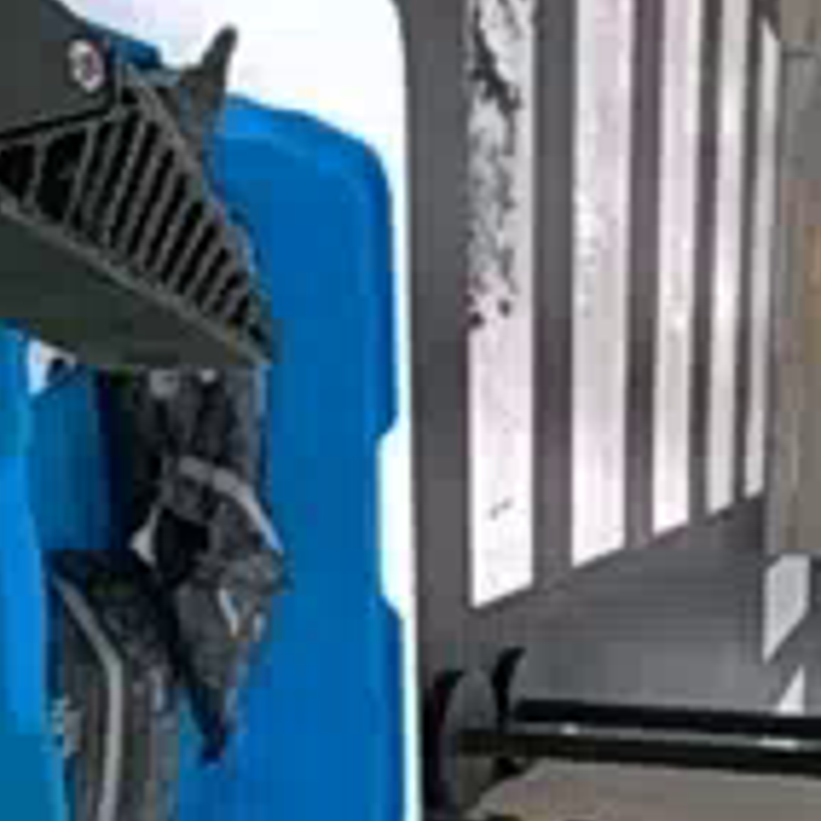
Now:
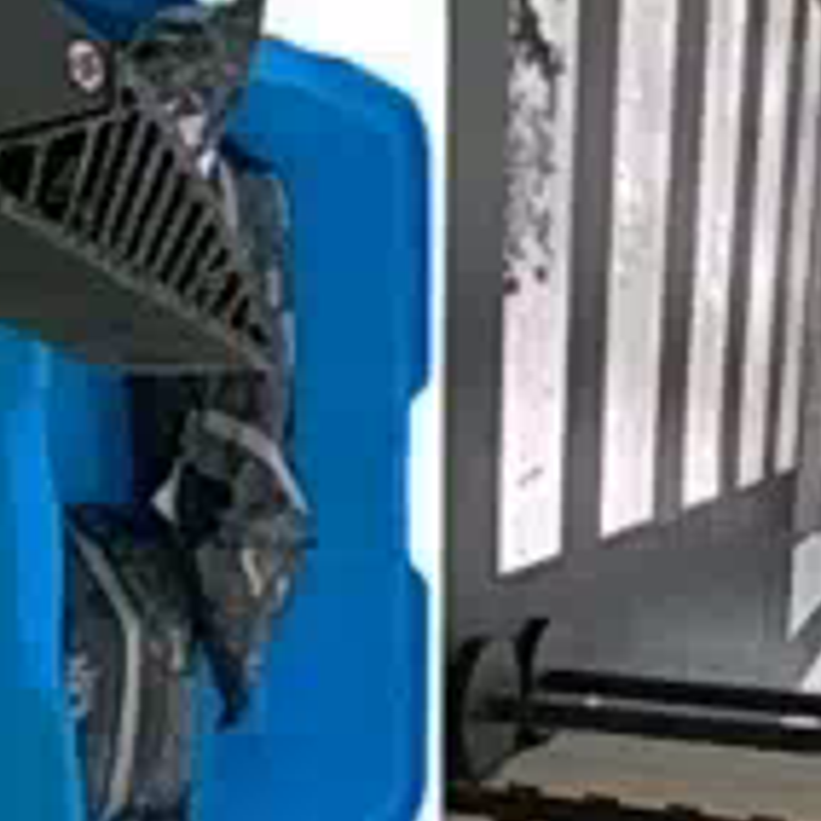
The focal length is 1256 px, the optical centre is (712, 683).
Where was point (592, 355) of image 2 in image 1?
[559, 386]
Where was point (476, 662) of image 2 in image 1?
[452, 694]
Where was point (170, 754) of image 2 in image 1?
[153, 792]
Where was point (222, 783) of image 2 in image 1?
[205, 818]
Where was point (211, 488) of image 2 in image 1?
[187, 531]
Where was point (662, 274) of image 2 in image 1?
[625, 303]
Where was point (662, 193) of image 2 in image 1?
[622, 223]
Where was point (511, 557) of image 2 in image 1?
[484, 589]
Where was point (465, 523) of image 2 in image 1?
[437, 556]
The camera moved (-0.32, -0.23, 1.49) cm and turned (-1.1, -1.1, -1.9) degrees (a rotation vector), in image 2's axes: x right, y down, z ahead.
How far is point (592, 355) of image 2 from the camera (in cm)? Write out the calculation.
In image 1: (559, 386)
Lens distortion: small
Corrected for the turn = (559, 386) rotated by (1.1, 1.1, 1.9) degrees = (593, 357)
Shift in y = 357 - 355 = 2 px, too small to triangulate
Depth by eye ≈ 327.8 cm
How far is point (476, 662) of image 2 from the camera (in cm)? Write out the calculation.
In image 1: (452, 694)
Lens distortion: small
Corrected for the turn = (452, 694) rotated by (1.1, 1.1, 1.9) degrees = (477, 662)
Shift in x = 477 - 476 = 1 px, too small to triangulate
Depth by eye ≈ 275.1 cm
